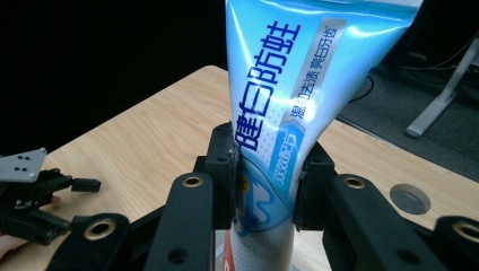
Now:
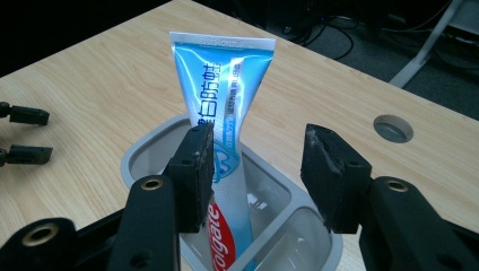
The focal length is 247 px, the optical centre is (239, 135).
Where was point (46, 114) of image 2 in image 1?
[99, 183]
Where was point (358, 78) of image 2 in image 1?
[374, 145]
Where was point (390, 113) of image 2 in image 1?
[406, 182]
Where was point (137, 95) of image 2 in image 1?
[173, 163]
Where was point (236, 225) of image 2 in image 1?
out of view
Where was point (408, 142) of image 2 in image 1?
[425, 214]
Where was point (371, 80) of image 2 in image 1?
[386, 147]
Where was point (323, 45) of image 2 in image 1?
hidden
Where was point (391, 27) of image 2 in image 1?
[412, 65]
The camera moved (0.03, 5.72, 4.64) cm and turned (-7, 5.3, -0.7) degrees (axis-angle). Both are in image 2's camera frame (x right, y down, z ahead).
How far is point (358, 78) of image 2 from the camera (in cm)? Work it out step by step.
Match in image 1: (374, 145)
Lens distortion: small
Corrected for the turn = (374, 145) rotated by (7, -5.3, 0.7) degrees = (346, 116)
Disparity in y = 116 - 78 = 38 px
Pixels from centre = 116 - 135 = -19 px
Depth = (focal length * move down - pixels from centre * move ahead) / disparity = (247 * 5.72 - (-19) * 4.64) / 38 = (1412.84 - (-88.16)) / 38 = 1501 / 38 = 39.5 cm
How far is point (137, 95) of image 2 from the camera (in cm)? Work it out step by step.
Match in image 1: (173, 163)
Lens distortion: small
Corrected for the turn = (173, 163) rotated by (7, -5.3, 0.7) degrees = (148, 132)
Disparity in y = 132 - 95 = 37 px
Pixels from centre = 132 - 135 = -3 px
Depth = (focal length * move down - pixels from centre * move ahead) / disparity = (247 * 5.72 - (-3) * 4.64) / 37 = (1412.84 - (-13.92)) / 37 = 1426.76 / 37 = 38.6 cm
